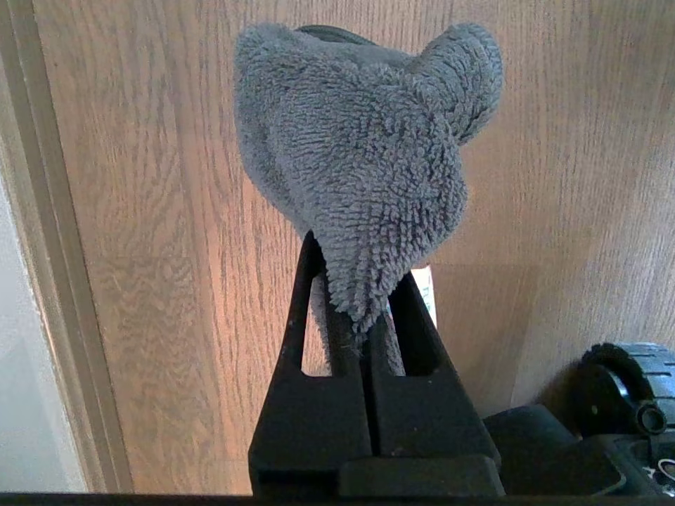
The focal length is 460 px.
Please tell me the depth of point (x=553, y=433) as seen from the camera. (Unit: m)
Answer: 0.462 meters
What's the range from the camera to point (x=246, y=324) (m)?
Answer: 0.516 meters
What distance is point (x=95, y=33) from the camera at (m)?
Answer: 0.395 meters
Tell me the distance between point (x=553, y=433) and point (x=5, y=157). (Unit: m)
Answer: 0.572 meters
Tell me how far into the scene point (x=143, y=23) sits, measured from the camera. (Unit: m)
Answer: 0.396 meters
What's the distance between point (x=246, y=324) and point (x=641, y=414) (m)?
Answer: 0.397 meters
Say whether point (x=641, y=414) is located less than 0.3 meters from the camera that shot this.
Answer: No
